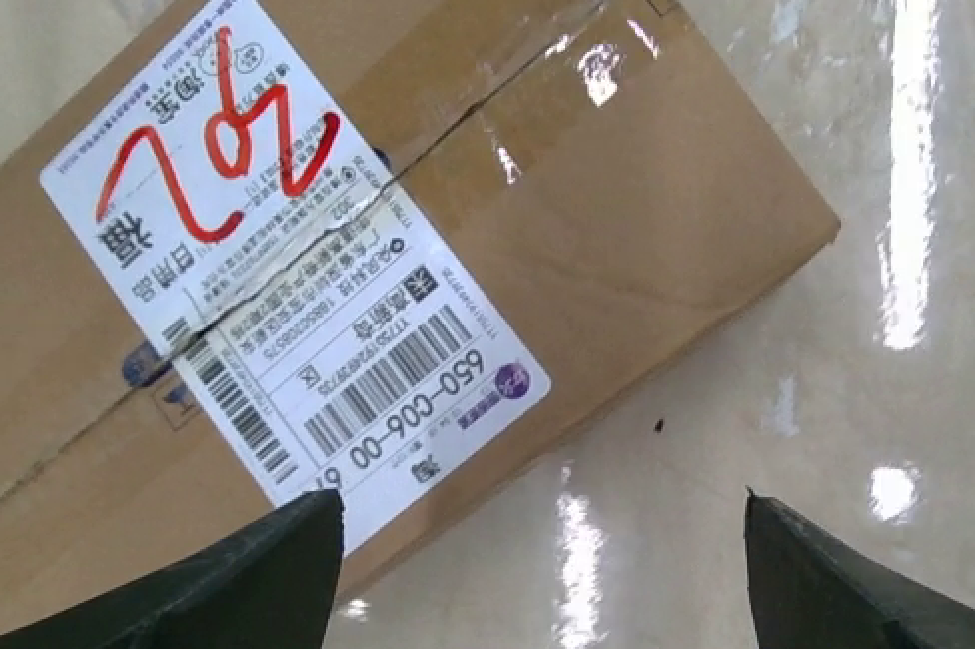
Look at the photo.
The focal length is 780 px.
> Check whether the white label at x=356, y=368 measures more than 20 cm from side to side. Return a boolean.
false
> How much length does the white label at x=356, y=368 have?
13.0 cm
